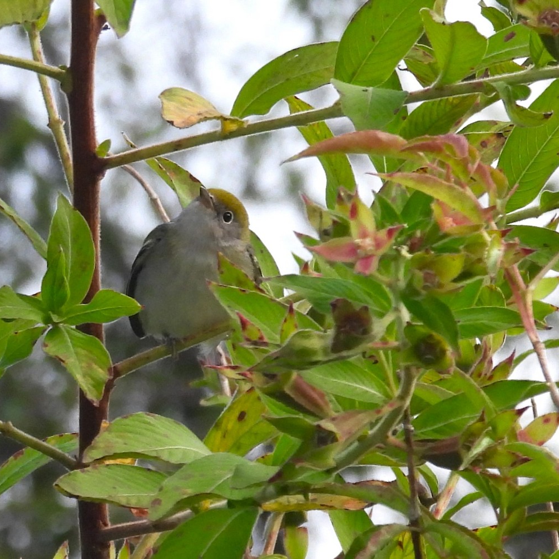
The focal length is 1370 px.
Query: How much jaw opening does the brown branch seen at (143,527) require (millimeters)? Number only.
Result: 7
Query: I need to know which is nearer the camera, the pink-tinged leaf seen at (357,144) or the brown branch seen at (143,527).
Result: pink-tinged leaf
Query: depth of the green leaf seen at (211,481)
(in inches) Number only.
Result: 23
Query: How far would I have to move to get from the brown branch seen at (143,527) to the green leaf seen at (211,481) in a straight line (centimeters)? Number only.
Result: 11
